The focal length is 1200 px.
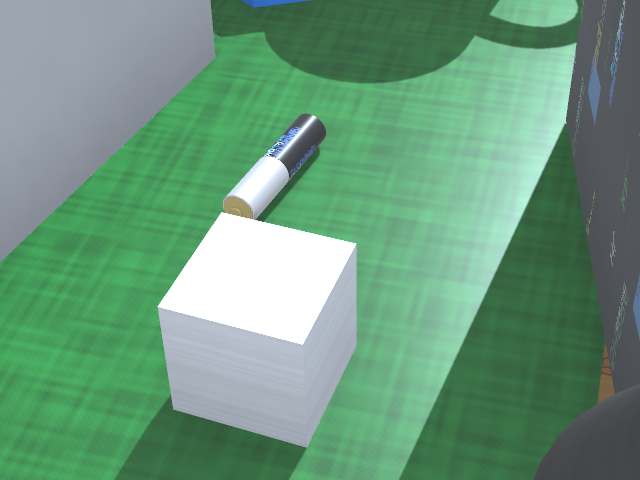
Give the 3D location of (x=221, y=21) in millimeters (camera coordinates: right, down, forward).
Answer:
(-35, -77, 422)

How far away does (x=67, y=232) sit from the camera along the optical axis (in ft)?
1.108

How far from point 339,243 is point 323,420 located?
42mm

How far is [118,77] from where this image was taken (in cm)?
35.5

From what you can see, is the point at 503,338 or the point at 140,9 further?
the point at 140,9

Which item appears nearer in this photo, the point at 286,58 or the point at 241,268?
the point at 241,268

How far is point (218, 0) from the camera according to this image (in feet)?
1.420

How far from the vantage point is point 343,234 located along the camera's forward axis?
33.5 centimetres

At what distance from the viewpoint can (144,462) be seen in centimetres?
27.6

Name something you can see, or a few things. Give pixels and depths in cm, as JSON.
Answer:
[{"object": "battery", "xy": [275, 168], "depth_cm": 34.2}]

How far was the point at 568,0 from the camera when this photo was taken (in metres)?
0.428

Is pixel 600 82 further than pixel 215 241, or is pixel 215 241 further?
pixel 600 82

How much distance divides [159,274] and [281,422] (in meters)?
0.068

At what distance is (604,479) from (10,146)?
0.218m

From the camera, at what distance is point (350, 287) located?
0.930ft

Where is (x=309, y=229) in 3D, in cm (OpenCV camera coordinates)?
(-0.3, -0.3, 33.7)

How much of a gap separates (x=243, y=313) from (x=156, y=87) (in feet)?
0.440

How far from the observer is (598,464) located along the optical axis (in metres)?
0.144
